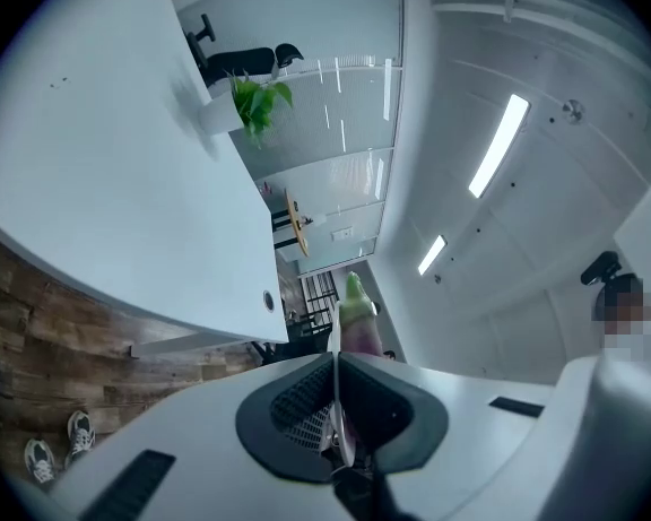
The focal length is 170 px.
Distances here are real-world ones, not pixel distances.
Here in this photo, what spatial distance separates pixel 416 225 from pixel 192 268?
4168 mm

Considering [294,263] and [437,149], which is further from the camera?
[294,263]

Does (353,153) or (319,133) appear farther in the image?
(353,153)

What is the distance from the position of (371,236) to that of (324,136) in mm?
2456

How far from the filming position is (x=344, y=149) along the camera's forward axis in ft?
6.768

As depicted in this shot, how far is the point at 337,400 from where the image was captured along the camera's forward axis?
3.48 inches

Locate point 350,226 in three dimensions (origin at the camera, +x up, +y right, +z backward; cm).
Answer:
(68.9, 51.0, -340.2)

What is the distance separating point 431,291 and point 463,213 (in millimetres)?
2120

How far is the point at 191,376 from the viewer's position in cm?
72.7

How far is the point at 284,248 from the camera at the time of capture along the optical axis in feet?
11.400

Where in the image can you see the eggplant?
(357, 314)

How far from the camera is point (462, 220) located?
2435 millimetres

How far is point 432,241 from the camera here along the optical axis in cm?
329.1

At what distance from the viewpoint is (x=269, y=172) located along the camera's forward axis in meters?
2.088

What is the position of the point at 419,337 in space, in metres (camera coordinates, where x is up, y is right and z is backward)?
(-1.815, 2.237, -3.497)

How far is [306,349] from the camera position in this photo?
122.7cm

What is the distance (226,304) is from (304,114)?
2173 millimetres

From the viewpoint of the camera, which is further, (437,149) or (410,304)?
(410,304)
